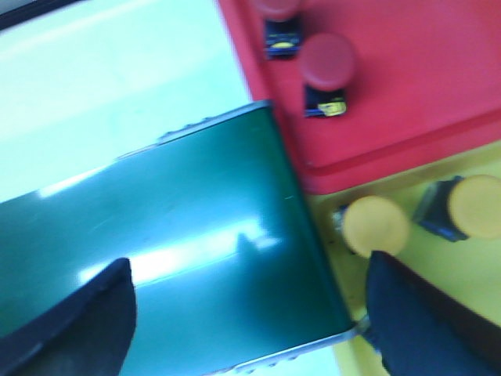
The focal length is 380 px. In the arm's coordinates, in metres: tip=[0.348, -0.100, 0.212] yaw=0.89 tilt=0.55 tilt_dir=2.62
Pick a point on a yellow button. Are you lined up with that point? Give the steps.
Yellow button: pixel (473, 203)
Going straight down, the gripper lands at: (278, 267)
Error right in the image ≈ 0.115 m
Error up in the image ≈ 0.035 m
Image right, in the arm's axes = (cos(yaw), sin(yaw)) = (cos(0.89), sin(0.89)) = (0.629, 0.777)
Image up, in the arm's axes = (-sin(yaw), cos(yaw)) = (-0.777, 0.629)
Move = error right · image right + error up · image up = 0.115 · (0.629, 0.777) + 0.035 · (-0.777, 0.629) = (0.045, 0.111) m
New position = tip + move = (0.348, -0.100) + (0.045, 0.111) = (0.393, 0.011) m
Length of the move = √(0.045² + 0.111²) = 0.120 m
Lined up (within 0.02 m)? 0.120 ≥ 0.02, so no
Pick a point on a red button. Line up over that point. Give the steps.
Red button: pixel (327, 54)
Going straight down, the gripper lands at: (278, 267)
Error right in the image ≈ 0.036 m
Error up in the image ≈ 0.130 m
Image right, in the arm's axes = (cos(yaw), sin(yaw)) = (cos(0.89), sin(0.89)) = (0.629, 0.777)
Image up, in the arm's axes = (-sin(yaw), cos(yaw)) = (-0.777, 0.629)
Move = error right · image right + error up · image up = 0.036 · (0.629, 0.777) + 0.130 · (-0.777, 0.629) = (-0.078, 0.110) m
New position = tip + move = (0.348, -0.100) + (-0.078, 0.110) = (0.270, 0.010) m
Length of the move = √((-0.078)² + 0.110²) = 0.135 m
Already lined up (within 0.02 m)? 0.135 ≥ 0.02, so no
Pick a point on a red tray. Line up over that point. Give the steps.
Red tray: pixel (423, 92)
Going straight down, the gripper lands at: (278, 267)
Error right in the image ≈ 0.118 m
Error up in the image ≈ 0.131 m
Image right, in the arm's axes = (cos(yaw), sin(yaw)) = (cos(0.89), sin(0.89)) = (0.629, 0.777)
Image up, in the arm's axes = (-sin(yaw), cos(yaw)) = (-0.777, 0.629)
Move = error right · image right + error up · image up = 0.118 · (0.629, 0.777) + 0.131 · (-0.777, 0.629) = (-0.028, 0.174) m
New position = tip + move = (0.348, -0.100) + (-0.028, 0.174) = (0.320, 0.074) m
Length of the move = √((-0.028)² + 0.174²) = 0.176 m
Already lined up (within 0.02 m)? 0.176 ≥ 0.02, so no
